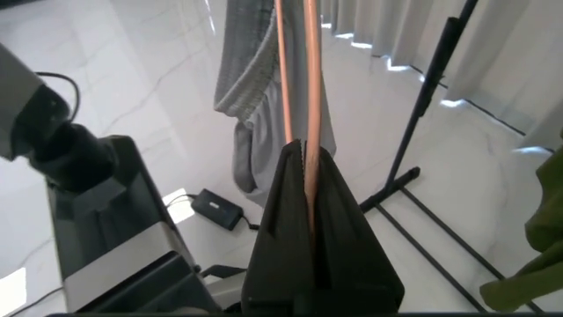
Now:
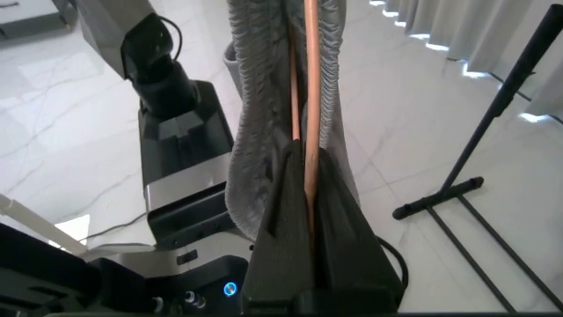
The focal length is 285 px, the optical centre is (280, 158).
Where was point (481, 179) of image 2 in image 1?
[418, 168]
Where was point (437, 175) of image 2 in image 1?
[379, 172]
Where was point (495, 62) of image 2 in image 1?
[413, 55]
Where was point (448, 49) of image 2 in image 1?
[371, 47]
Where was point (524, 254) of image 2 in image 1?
[463, 232]
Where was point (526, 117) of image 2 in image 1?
[446, 103]
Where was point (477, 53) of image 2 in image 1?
[396, 49]
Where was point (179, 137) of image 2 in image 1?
[100, 211]
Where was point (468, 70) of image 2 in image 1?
[392, 64]
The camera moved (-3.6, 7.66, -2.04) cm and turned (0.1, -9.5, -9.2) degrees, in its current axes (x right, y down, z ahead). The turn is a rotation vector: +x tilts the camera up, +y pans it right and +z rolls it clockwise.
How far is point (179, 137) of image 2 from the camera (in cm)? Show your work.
Match in image 1: (100, 211)
Lens distortion: small
Corrected for the turn = (100, 211) rotated by (-0.1, 9.5, 9.2) degrees = (155, 184)
Shift in y = 184 − 137 = 47 px
Pixels from centre = 184 − 158 = 26 px
Depth = (focal length × move down − pixels from centre × move ahead) ÷ shift = (285 × 7.66 − 26 × (-2.04)) ÷ 47 = (2183.1 − (-53.04)) ÷ 47 = 2236.14 ÷ 47 = 47.6 cm
